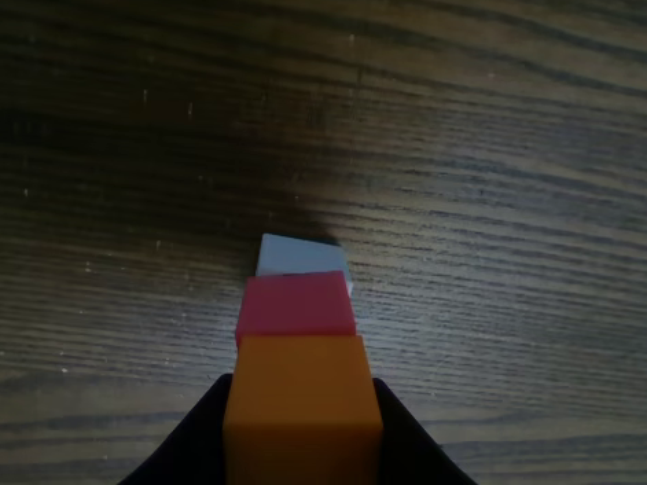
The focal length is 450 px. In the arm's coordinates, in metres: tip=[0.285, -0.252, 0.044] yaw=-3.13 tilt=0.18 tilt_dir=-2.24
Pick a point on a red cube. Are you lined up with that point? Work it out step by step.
Red cube: at (294, 307)
Going straight down, the gripper lands at: (288, 292)
Offset right in the image ≈ 0.000 m
Offset up in the image ≈ 0.017 m (as if seen from straight overhead; perspective puts the point's pixel below the landing spot)
Image right, in the arm's axes = (cos(yaw), sin(yaw)) = (cos(-3.13), sin(-3.13)) = (-1.000, -0.012)
Image up, in the arm's axes = (-sin(yaw), cos(yaw)) = (0.012, -1.000)
Move = offset right × image right + offset up × image up = 0.000 × (-1.000, -0.012) + 0.017 × (0.012, -1.000) = (0.000, -0.017) m
Target = tip + move = (0.285, -0.252) + (0.000, -0.017) = (0.285, -0.269) m
Distance to move = √(0.000² + (-0.017)²) = 0.017 m
Lined up (within 0.02 m)? 0.017 < 0.02, so yes
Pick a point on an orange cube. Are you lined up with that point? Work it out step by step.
Orange cube: at (302, 416)
Going straight down, the gripper lands at: (288, 292)
Offset right in the image ≈ 0.000 m
Offset up in the image ≈ 0.014 m (as if seen from straight overhead; perspective puts the point's pixel below the landing spot)
Image right, in the arm's axes = (cos(yaw), sin(yaw)) = (cos(-3.13), sin(-3.13)) = (-1.000, -0.012)
Image up, in the arm's axes = (-sin(yaw), cos(yaw)) = (0.012, -1.000)
Move = offset right × image right + offset up × image up = 0.000 × (-1.000, -0.012) + 0.014 × (0.012, -1.000) = (0.000, -0.014) m
Target = tip + move = (0.285, -0.252) + (0.000, -0.014) = (0.285, -0.266) m
Distance to move = √(0.000² + (-0.014)²) = 0.014 m
Lined up (within 0.02 m)? 0.014 < 0.02, so yes
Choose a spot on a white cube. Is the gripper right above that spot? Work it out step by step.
White cube: at (302, 256)
Going straight down, the gripper lands at: (288, 292)
Offset right in the image ≈ 0.004 m
Offset up in the image ≈ 0.016 m
Image right, in the arm's axes = (cos(yaw), sin(yaw)) = (cos(-3.13), sin(-3.13)) = (-1.000, -0.012)
Image up, in the arm's axes = (-sin(yaw), cos(yaw)) = (0.012, -1.000)
Move = offset right × image right + offset up × image up = 0.004 × (-1.000, -0.012) + 0.016 × (0.012, -1.000) = (-0.004, -0.016) m
Target = tip + move = (0.285, -0.252) + (-0.004, -0.016) = (0.281, -0.268) m
Distance to move = √((-0.004)² + (-0.016)²) = 0.016 m
Lined up (within 0.02 m)? 0.016 < 0.02, so yes
